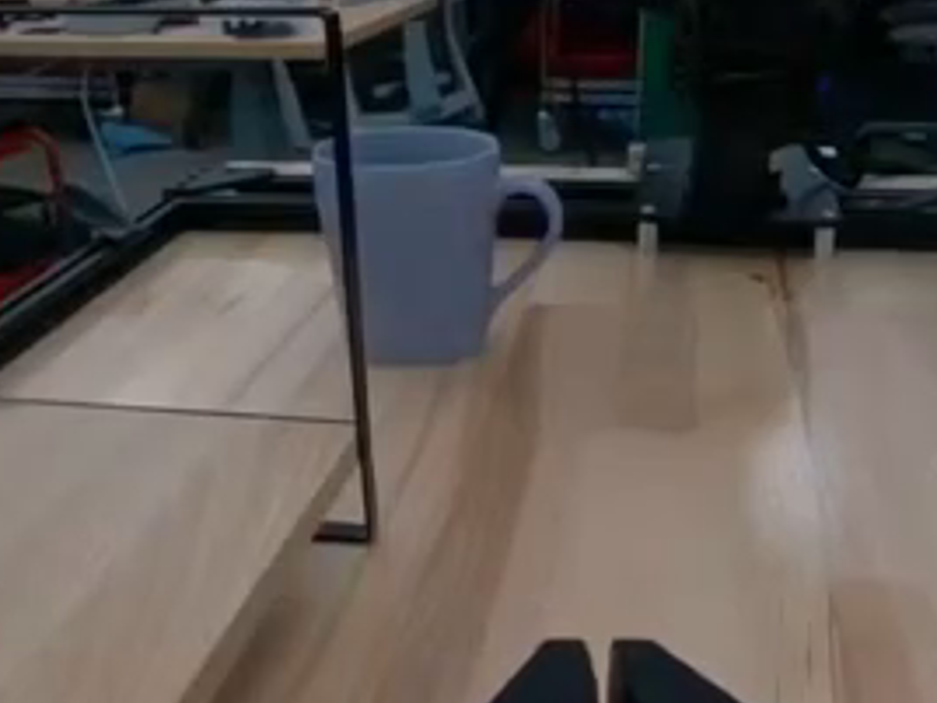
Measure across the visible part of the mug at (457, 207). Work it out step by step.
Actual size ≈ 11.4 cm
Endpoints: (453, 127), (467, 357)
Size in pixels = sqrt((467 - 453)^2 + (357 - 127)^2) = 230 px
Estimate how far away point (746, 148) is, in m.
0.685
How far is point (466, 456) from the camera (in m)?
0.468
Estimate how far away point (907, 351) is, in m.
0.566
